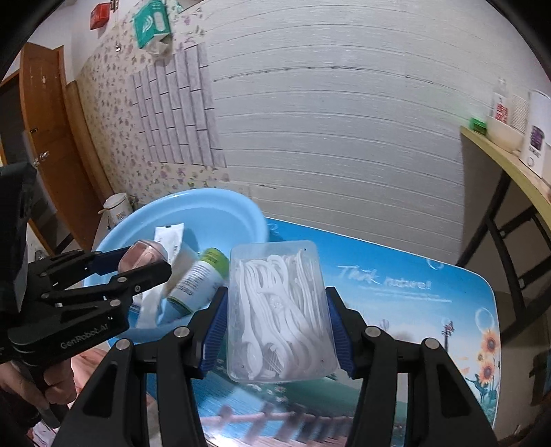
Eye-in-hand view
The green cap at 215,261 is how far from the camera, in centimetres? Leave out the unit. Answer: 26.8
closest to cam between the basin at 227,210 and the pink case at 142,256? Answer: pink case
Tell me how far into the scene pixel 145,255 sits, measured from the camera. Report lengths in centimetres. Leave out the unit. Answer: 14.9
